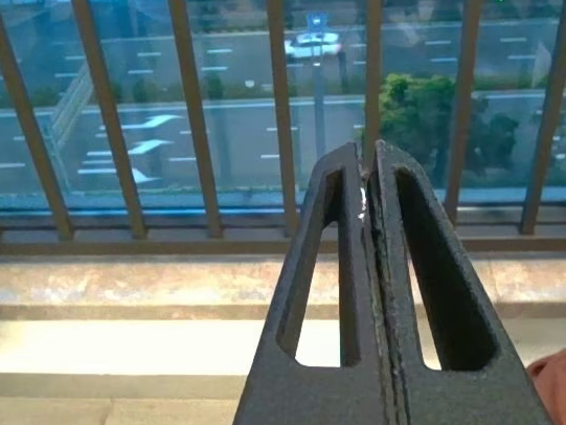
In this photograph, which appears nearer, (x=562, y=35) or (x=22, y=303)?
(x=562, y=35)

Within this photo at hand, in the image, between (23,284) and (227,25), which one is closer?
(227,25)

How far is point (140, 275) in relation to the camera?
114.3cm

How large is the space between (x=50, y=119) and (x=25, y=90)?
6.5cm

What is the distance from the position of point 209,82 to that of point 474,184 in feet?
1.493

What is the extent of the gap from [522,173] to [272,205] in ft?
1.345

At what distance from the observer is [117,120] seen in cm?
101.2

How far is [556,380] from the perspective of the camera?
29.89 inches

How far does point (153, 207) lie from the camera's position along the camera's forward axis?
1163 mm

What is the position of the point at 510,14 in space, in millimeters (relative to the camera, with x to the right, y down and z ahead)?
(298, -264, 886)

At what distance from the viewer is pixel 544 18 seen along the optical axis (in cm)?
88.8

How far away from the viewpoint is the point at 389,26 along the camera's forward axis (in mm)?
905

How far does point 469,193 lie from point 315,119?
0.293 meters

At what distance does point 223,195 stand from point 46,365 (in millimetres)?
462

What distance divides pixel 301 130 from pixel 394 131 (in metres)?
0.140

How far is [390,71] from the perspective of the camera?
3.124ft

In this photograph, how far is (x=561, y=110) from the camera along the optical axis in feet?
3.133

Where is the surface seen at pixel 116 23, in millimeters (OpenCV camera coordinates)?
(-228, -258, 921)

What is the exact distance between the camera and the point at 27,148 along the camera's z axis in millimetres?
1053

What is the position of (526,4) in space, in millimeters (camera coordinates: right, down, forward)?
(317, -273, 875)

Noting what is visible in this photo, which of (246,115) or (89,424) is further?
(89,424)
